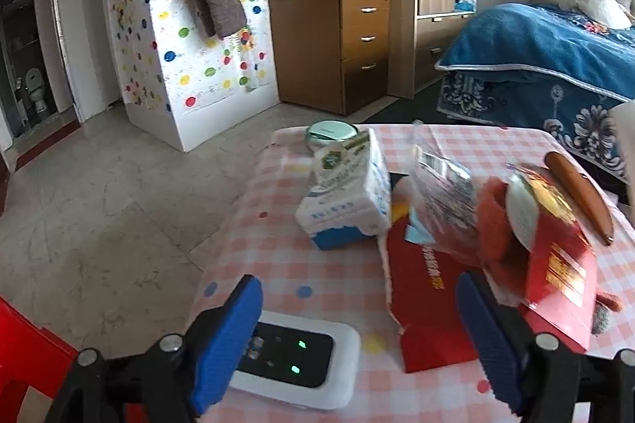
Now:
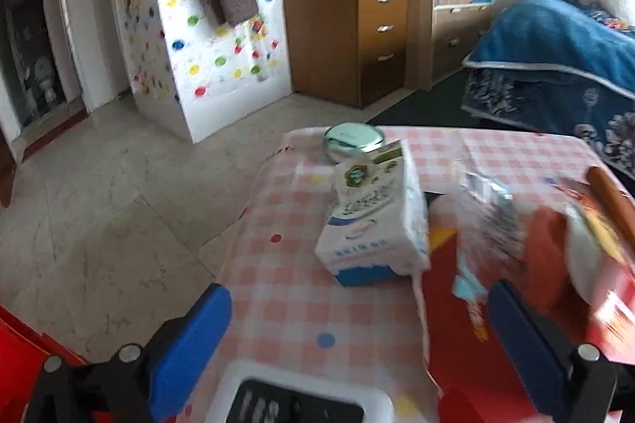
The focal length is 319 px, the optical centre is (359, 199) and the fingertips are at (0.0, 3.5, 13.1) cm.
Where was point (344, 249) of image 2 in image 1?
[319, 212]
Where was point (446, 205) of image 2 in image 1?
[409, 183]
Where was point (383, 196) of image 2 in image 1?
[352, 172]
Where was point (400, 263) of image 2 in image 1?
[366, 224]
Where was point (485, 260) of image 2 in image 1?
[441, 224]
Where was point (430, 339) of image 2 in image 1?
[392, 286]
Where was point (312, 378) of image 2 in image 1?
[291, 317]
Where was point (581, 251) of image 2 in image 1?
[520, 208]
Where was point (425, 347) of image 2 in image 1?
[388, 293]
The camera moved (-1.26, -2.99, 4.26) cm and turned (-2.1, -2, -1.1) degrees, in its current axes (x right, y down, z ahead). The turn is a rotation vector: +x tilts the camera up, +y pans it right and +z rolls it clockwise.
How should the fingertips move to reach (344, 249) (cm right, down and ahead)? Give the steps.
In image 1: (319, 212)
Lens distortion: small
Without the rotation = (319, 212) rotated by (2.1, 2, 1.1) degrees = (330, 200)
Parallax in y = 200 − 249 = -49 px
Pixels from centre = 200 − 199 = 1 px
Depth = (focal length × move down − pixels from centre × move ahead) ÷ parallax = (319 × (-2.99) − 1 × 4.26) ÷ (-49) = (-953.81 − 4.26) ÷ (-49) = -958.07 ÷ (-49) = 19.6 cm
Right of the camera = (x − centre x) × depth ÷ focal length = (344 − 359) × 19.6 ÷ 319 = -0.9 cm
Down from the camera = (y − centre y) × depth ÷ focal length = (249 − 199) × 19.6 ÷ 319 = 3.1 cm
From the fingertips = (right, down, depth) − fingertips = (-0.9, 3.1, 19.6) − (0.0, 3.5, 13.1) = (-0.9, -0.4, 6.5) cm
Between the fingers? no
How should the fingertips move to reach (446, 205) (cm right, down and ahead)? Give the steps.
In image 1: (409, 183)
Lens distortion: small
Without the rotation = (409, 183) rotated by (2.1, 2, 1.1) degrees = (421, 172)
Parallax in y = 172 − 205 = -33 px
Pixels from centre = 172 − 199 = -27 px
Depth = (focal length × move down − pixels from centre × move ahead) ÷ parallax = (319 × (-2.99) − (-27) × 4.26) ÷ (-33) = (-953.81 − (-115.02)) ÷ (-33) = -838.79 ÷ (-33) = 25.4 cm
Right of the camera ≈ 7.2 cm
Down from the camera ≈ 0.5 cm
From the fingertips = (right, down, depth) − fingertips = (7.2, 0.5, 25.4) − (0.0, 3.5, 13.1) = (7.2, -3.0, 12.3) cm
Between the fingers? no
